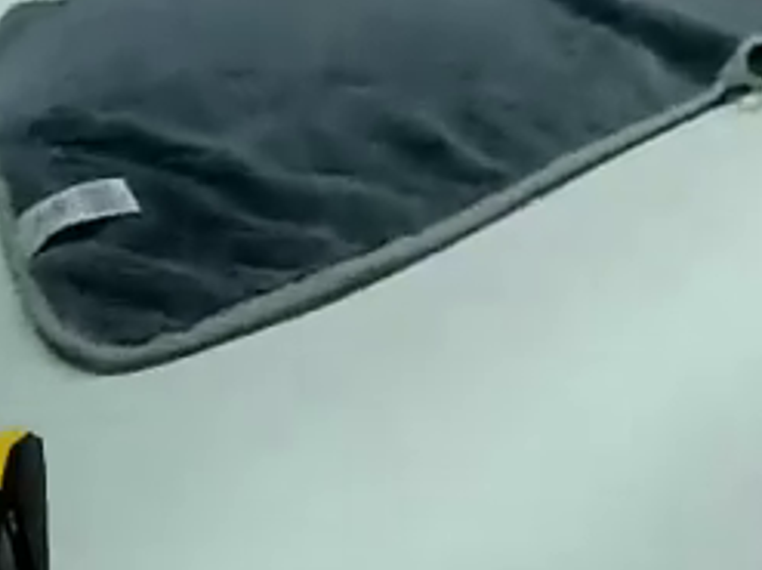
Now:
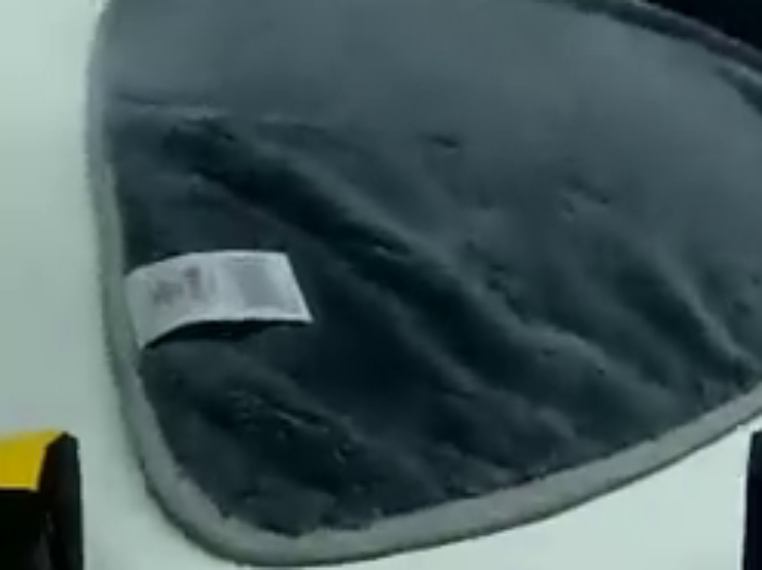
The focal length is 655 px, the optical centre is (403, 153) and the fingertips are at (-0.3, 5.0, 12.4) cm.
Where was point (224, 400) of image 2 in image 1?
[86, 270]
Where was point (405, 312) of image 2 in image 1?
[209, 189]
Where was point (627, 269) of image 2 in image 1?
[389, 125]
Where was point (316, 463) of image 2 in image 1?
[149, 294]
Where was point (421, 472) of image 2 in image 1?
[223, 285]
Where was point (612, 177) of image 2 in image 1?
[385, 65]
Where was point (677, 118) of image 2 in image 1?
[450, 11]
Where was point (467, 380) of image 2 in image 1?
[255, 221]
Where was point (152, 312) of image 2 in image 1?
[34, 233]
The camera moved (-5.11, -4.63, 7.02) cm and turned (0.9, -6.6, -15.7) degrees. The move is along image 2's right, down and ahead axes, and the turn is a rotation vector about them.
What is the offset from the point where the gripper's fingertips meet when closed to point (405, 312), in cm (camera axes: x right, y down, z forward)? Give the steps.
Same point in image 1: (209, 189)
Lens distortion: small
With the camera's turn undone = (209, 189) rotated by (-0.9, 6.6, 15.7) degrees = (284, 156)
Shift in y = 156 − 312 = -156 px
Pixels from centre = 156 − 153 = 3 px
Depth = (focal length × move down − pixels from centre × move ahead) / shift = (655 × (-4.63) − 3 × 7.02) / (-156) = (-3032.65 − 21.06) / (-156) = -3053.71 / (-156) = 19.6 cm
Right of the camera = (x − centre x) × depth / focal length = (405 − 403) × 19.6 / 655 = 0.1 cm
Down from the camera = (y − centre y) × depth / focal length = (312 − 153) × 19.6 / 655 = 4.8 cm
Offset = (right, down, depth) − fingertips = (0.1, 4.8, 19.6) − (-0.3, 5.0, 12.4) = (0.4, -0.2, 7.2) cm
Between the fingers? no
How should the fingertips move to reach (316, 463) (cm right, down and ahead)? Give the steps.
Same point in image 1: (149, 294)
Lens distortion: too large to triangulate
Estimated depth ≈ 14.7 cm
Right of the camera ≈ -2.1 cm
Down from the camera ≈ 7.6 cm
Offset = (right, down, depth) − fingertips = (-2.1, 7.6, 14.7) − (-0.3, 5.0, 12.4) = (-1.8, 2.6, 2.3) cm
Between the fingers? no
